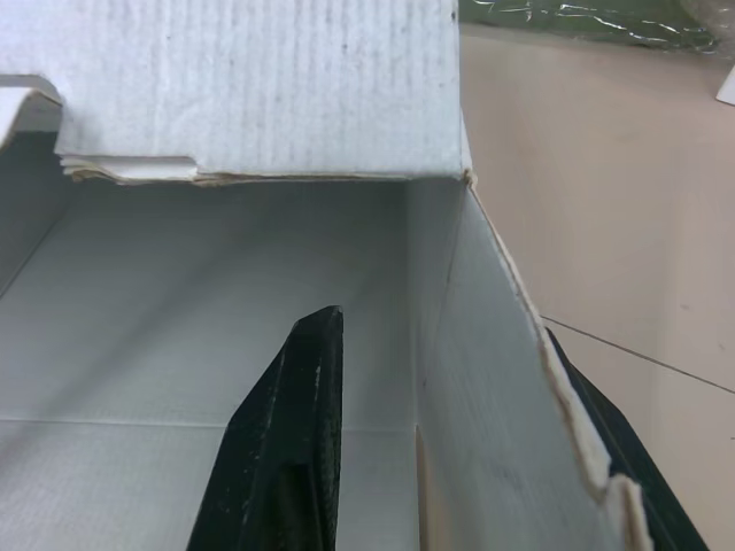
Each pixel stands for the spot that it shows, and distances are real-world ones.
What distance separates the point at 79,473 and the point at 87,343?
0.155 feet

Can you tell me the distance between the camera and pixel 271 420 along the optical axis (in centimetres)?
6.5

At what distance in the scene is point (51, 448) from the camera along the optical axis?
0.474 feet

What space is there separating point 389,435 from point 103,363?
106 millimetres

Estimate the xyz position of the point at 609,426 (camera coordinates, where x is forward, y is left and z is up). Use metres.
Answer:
(0.063, -0.034, -0.020)

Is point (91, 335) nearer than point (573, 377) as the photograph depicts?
No

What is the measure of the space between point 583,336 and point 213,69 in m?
0.153

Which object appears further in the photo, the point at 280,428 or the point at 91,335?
the point at 91,335

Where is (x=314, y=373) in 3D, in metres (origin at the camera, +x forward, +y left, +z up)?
(0.071, 0.008, -0.014)

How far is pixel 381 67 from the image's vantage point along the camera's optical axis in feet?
0.224

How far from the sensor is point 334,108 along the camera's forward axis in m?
0.067

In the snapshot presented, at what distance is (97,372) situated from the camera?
0.160m

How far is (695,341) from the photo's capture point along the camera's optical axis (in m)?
0.169

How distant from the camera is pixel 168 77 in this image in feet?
0.225

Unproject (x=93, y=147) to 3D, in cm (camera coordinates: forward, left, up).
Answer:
(6.6, 4.0, 2.0)

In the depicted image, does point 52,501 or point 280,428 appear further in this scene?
point 52,501

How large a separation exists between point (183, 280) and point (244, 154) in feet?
0.421

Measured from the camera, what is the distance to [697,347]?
168 millimetres

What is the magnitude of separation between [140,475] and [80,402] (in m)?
0.037

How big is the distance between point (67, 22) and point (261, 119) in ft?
0.108

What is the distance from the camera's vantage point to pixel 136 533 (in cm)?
12.9
